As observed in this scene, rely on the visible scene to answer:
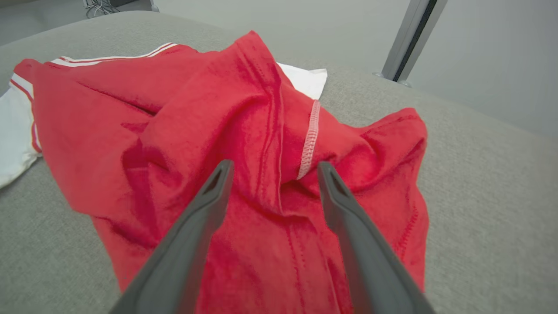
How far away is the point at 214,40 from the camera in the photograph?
0.34 m

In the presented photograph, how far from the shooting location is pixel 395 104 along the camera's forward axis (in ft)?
0.79

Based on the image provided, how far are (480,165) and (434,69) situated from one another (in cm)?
40.0

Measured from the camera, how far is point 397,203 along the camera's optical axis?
0.14 meters

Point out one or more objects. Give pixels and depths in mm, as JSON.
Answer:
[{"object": "garment", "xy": [244, 131], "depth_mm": 129}]

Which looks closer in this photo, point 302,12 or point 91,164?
point 91,164

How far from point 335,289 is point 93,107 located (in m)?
0.21

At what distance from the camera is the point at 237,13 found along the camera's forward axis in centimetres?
68.1

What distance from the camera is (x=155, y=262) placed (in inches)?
2.28

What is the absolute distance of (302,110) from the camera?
0.14 m

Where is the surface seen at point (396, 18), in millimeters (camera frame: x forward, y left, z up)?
(457, -264, 298)

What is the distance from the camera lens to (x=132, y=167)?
5.17 inches

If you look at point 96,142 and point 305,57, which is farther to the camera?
point 305,57

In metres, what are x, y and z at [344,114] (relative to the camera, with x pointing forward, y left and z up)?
(0.213, -0.068, 0.040)

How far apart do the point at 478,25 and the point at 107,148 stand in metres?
0.61

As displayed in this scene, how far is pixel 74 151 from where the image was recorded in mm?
139

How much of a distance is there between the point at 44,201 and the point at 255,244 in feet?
0.51

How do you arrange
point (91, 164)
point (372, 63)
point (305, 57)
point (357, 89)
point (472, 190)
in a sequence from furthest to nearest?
point (372, 63) > point (305, 57) > point (357, 89) > point (472, 190) > point (91, 164)
